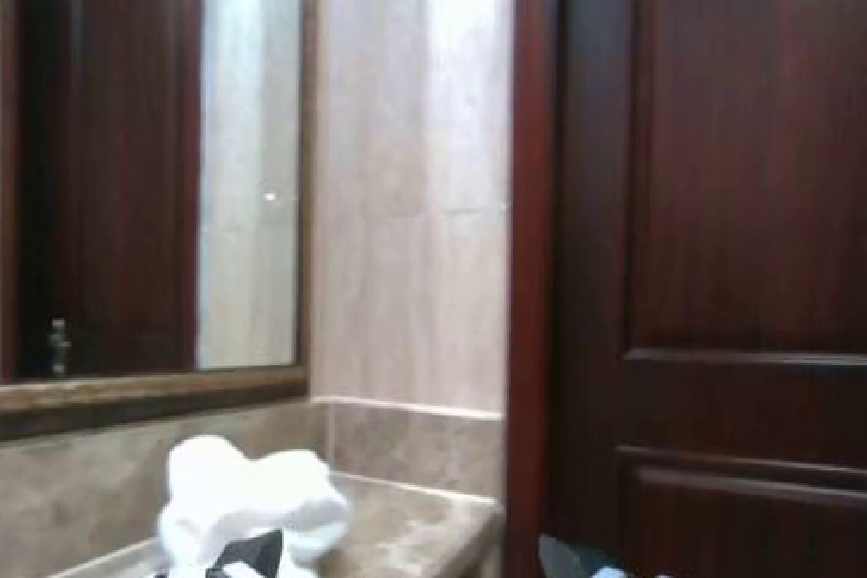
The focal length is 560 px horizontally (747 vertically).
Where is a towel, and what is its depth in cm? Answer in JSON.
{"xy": [248, 498], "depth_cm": 60.1}
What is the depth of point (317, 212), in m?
1.168
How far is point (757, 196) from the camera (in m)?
0.933
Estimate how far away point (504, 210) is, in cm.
102.0
